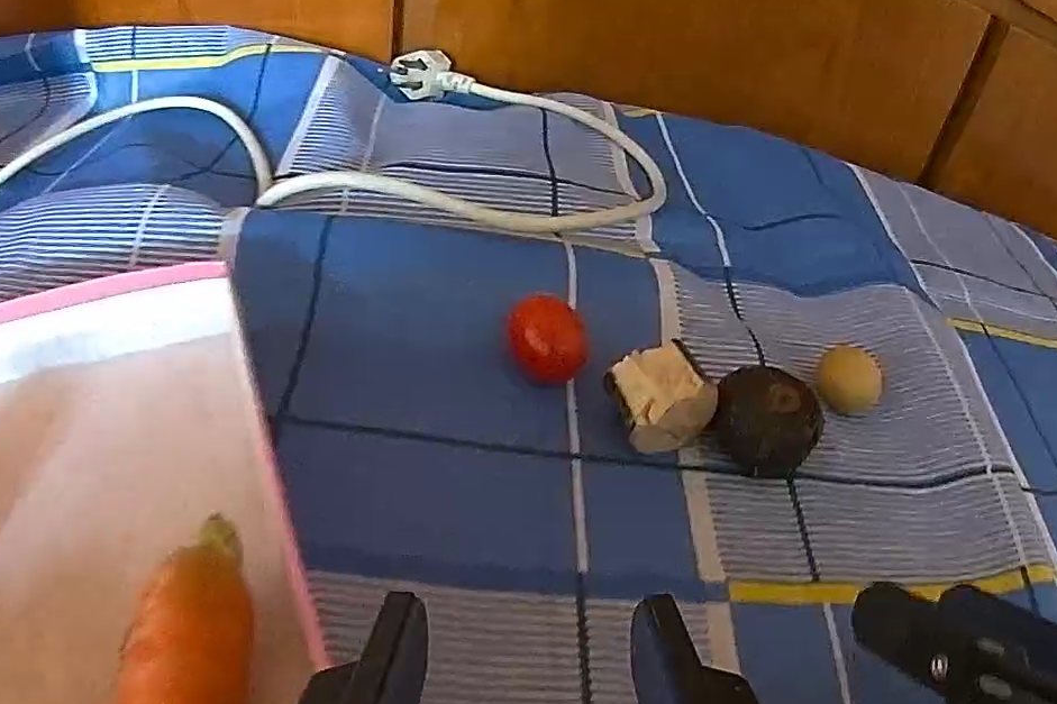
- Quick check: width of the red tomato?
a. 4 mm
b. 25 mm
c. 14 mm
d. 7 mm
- b. 25 mm
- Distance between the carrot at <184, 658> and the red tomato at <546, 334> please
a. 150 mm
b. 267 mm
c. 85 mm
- a. 150 mm
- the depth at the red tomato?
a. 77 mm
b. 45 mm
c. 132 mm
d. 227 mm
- d. 227 mm
